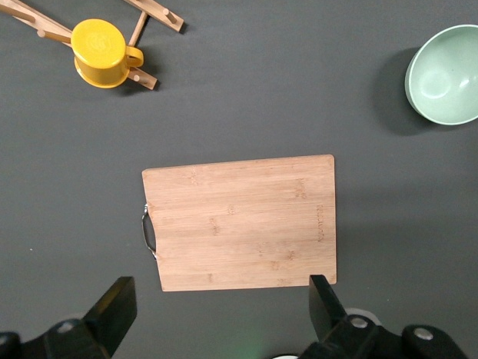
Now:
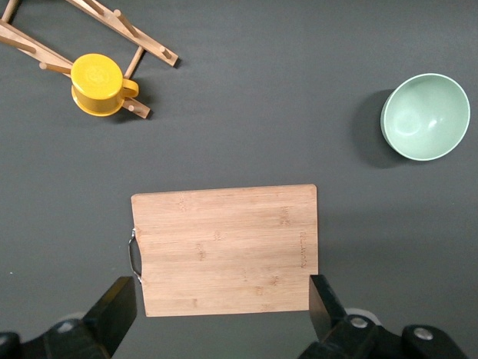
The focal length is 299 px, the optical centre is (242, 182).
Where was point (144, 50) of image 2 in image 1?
[147, 15]
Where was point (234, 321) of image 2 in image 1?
[250, 296]
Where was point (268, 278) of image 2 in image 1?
[284, 253]
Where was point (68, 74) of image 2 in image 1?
[69, 43]
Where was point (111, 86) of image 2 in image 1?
[113, 54]
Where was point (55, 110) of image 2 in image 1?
[61, 84]
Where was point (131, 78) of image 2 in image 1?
[135, 46]
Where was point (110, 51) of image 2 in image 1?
[112, 18]
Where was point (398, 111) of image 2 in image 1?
[425, 71]
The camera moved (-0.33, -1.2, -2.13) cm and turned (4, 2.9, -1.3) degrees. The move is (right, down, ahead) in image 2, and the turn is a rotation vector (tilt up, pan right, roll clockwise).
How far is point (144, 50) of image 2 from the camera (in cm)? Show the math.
In image 1: (147, 15)
Lens distortion: small
With the camera's turn undone = (147, 15) rotated by (-4, -2.9, 1.3) degrees = (137, 37)
Disparity in y = 37 - 50 = -13 px
Pixels from centre = 37 - 182 = -145 px
Depth = (focal length * move down - pixels from centre * move ahead) / disparity = (299 * (-1.2) - (-145) * (-2.13)) / (-13) = (-358.8 - 308.85) / (-13) = -667.65 / (-13) = 51.4 cm
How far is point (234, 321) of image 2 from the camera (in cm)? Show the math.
In image 1: (250, 296)
Lens distortion: small
With the camera's turn undone = (250, 296) rotated by (-4, -2.9, 1.3) degrees = (232, 321)
Disparity in x = 232 - 234 = -2 px, too small to triangulate
Depth ~ 57.8 cm
